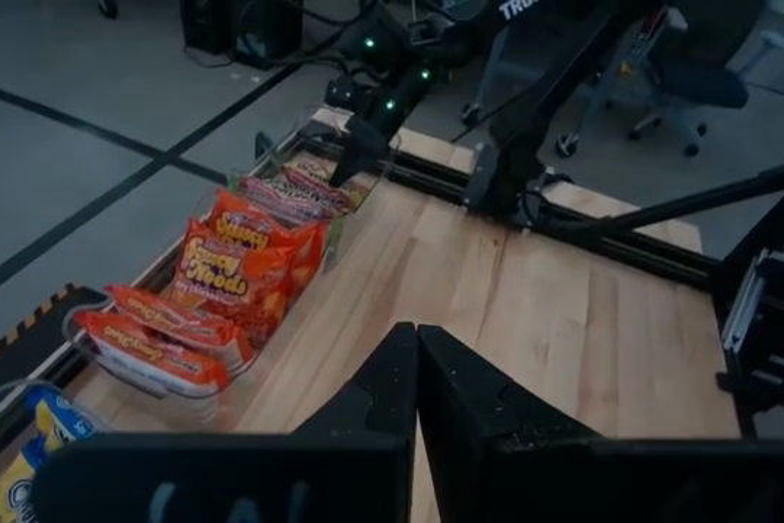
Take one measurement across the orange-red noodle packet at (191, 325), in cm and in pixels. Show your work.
Physical size ≈ 14.2 cm
Opposite edges: (120, 285), (251, 360)
Size in the image = √((251 - 120)² + (360 - 285)²) = 151 px
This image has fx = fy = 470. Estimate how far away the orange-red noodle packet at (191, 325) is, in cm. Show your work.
Depth = focal length × physical size / size in the image = 470 × 14.2 / 151 = 44.2 cm
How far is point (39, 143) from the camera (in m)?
2.048
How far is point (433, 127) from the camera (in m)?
2.696
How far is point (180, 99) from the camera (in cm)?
249.2
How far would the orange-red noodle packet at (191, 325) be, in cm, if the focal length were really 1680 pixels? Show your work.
Depth = focal length × physical size / size in the image = 1680 × 14.2 / 151 = 158.0 cm
